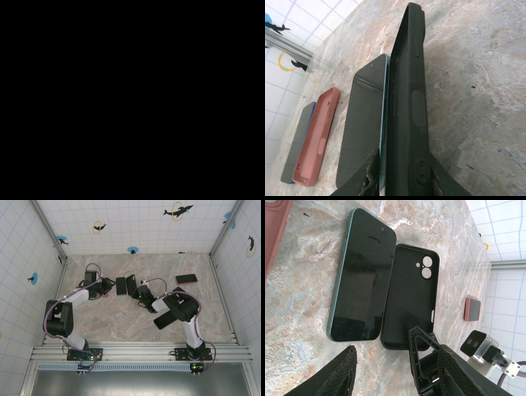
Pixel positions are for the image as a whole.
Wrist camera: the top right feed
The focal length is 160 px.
**How far should you strafe to line up with the darker flat slab at [300, 138]? (in cm)**
Should be 18.7 centimeters to the left.

**Let me know the depth of the darker flat slab at [300, 138]. (in cm)**
Looks like 29.8 centimeters.

